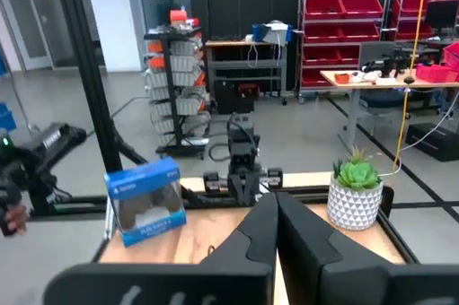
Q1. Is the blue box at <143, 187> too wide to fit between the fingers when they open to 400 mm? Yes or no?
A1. no

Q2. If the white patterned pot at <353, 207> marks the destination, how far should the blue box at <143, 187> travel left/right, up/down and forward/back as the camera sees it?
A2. right by 504 mm, down by 53 mm, forward by 35 mm

